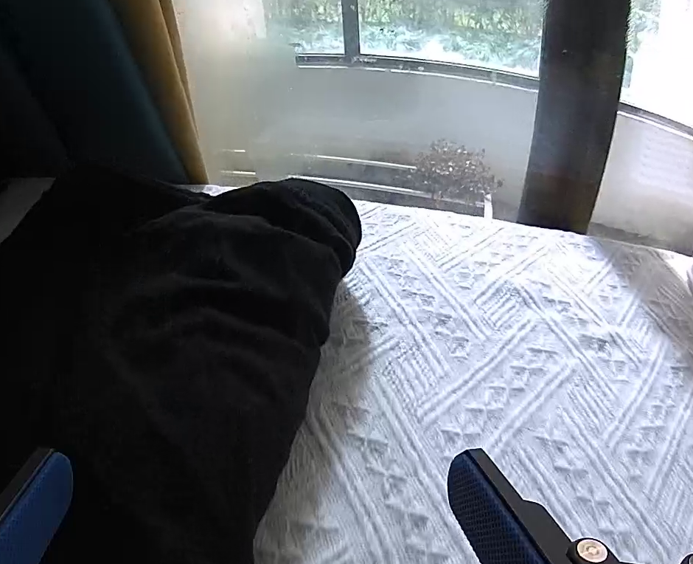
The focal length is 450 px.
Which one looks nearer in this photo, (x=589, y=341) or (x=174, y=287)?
(x=174, y=287)

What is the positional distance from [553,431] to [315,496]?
11.5cm

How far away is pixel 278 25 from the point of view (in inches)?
13.62

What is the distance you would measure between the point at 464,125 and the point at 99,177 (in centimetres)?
30.8

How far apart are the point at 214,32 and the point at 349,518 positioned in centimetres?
35.3

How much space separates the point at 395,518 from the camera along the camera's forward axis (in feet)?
0.53

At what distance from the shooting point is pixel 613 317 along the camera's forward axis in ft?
0.82

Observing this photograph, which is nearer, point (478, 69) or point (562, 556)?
point (562, 556)

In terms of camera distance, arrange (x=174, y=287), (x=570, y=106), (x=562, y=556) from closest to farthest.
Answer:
1. (x=562, y=556)
2. (x=174, y=287)
3. (x=570, y=106)

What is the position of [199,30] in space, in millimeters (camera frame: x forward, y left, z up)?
(305, 106, 201)

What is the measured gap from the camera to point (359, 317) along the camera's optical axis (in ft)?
0.81

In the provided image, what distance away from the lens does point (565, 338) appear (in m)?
0.24

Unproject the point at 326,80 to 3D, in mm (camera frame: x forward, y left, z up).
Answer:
(383, 12, 181)

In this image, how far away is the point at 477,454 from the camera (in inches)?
4.14

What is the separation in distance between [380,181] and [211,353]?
0.32 metres

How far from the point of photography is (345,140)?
0.42m

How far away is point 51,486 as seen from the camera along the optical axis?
0.08 metres

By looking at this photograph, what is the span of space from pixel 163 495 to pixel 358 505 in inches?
3.16

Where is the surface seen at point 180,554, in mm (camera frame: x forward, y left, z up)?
(108, 45, -79)

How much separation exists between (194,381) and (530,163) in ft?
1.19

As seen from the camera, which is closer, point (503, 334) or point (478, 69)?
point (503, 334)

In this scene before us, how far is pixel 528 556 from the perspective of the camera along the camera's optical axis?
7.1cm

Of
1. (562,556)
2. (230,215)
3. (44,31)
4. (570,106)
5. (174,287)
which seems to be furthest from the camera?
(570,106)
